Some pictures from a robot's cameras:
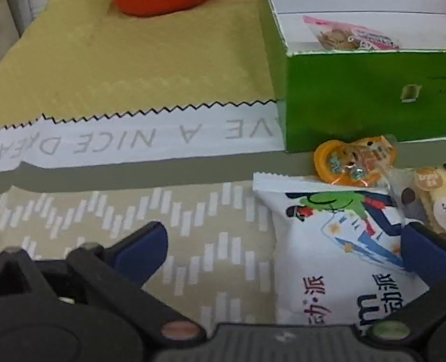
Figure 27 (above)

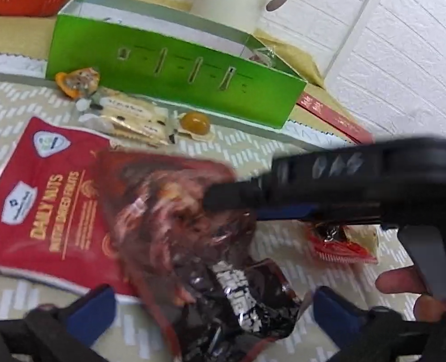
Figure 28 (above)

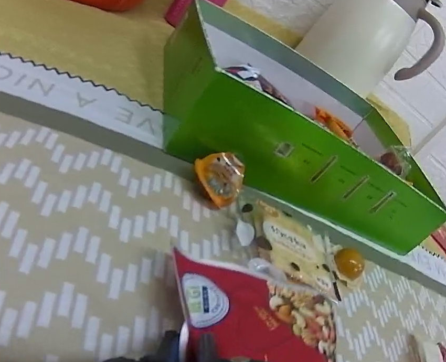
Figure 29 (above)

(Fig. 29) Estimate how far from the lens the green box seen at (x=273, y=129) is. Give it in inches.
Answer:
Roughly 10.3 inches.
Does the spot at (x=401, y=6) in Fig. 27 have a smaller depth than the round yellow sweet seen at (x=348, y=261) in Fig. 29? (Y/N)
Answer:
N.
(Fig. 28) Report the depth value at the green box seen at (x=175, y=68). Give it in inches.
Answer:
Roughly 12.7 inches.
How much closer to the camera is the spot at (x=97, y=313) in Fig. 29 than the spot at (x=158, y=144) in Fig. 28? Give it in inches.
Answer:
4.6 inches.
